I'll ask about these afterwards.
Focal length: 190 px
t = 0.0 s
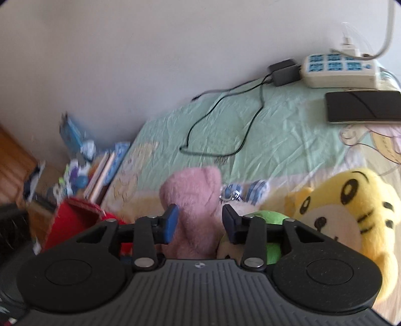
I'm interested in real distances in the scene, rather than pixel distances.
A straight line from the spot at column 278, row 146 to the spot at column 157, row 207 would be 26.9 centimeters long.
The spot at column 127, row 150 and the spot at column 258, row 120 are 57.4 centimeters apart.
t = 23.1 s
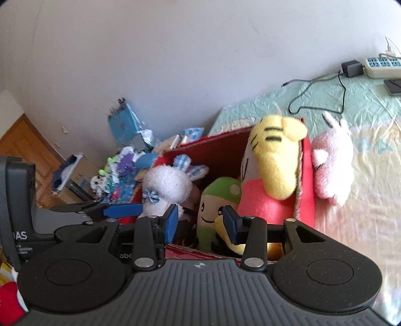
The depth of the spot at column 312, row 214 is 21.4 centimeters.
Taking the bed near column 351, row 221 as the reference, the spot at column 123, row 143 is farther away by 80.2 centimeters.
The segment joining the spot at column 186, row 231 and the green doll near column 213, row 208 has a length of 6.9 centimeters.
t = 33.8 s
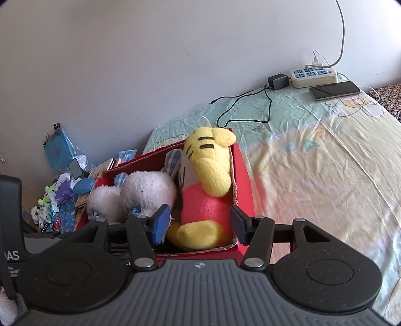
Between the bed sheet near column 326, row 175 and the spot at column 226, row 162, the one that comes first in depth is the spot at column 226, row 162.
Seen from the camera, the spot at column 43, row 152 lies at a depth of 87.0 centimeters.
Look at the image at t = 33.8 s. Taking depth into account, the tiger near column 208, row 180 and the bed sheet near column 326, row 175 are 24.2 centimeters apart.
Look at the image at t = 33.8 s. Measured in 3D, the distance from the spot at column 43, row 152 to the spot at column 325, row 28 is 159.5 centimeters.
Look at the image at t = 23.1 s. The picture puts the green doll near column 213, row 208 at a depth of 26.4 centimeters.
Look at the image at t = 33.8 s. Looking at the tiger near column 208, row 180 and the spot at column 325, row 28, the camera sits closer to the tiger near column 208, row 180.
